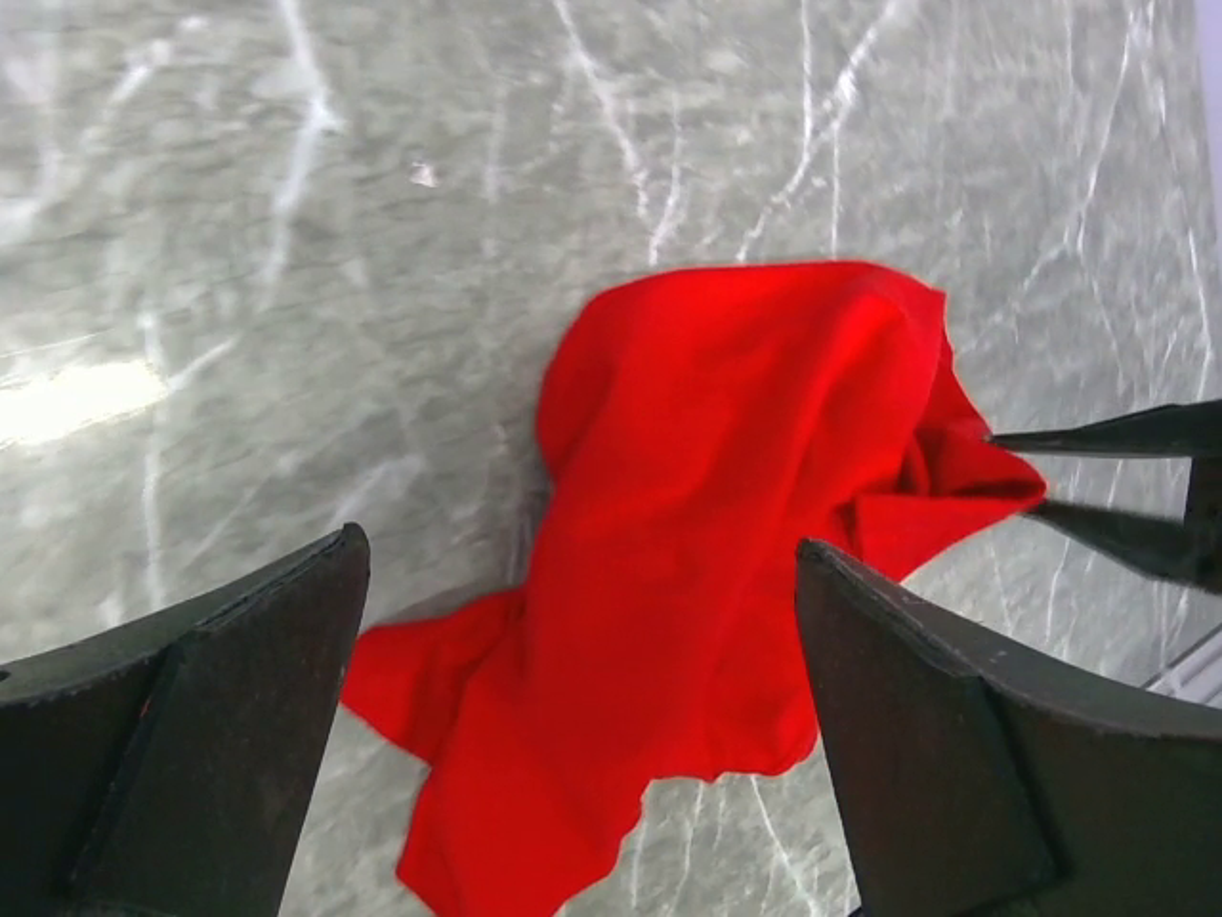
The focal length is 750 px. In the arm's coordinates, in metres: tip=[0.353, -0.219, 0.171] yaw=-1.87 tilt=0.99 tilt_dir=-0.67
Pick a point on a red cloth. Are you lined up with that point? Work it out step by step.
Red cloth: pixel (736, 411)
Going straight down, the gripper lands at: (400, 513)
Error right in the picture ≈ 0.110 m
Error up in the picture ≈ 0.039 m
Picture right, in the arm's axes = (cos(yaw), sin(yaw)) = (cos(-1.87), sin(-1.87)) = (-0.295, -0.956)
Picture up, in the arm's axes = (-sin(yaw), cos(yaw)) = (0.956, -0.295)
Move = error right * picture right + error up * picture up = 0.110 * (-0.295, -0.956) + 0.039 * (0.956, -0.295) = (0.005, -0.117) m
Goal = tip + move = (0.353, -0.219) + (0.005, -0.117) = (0.358, -0.336) m
Distance to move = sqrt(0.005^2 + (-0.117)^2) = 0.117 m
Lined up (within 0.02 m)? 0.117 >= 0.02, so no
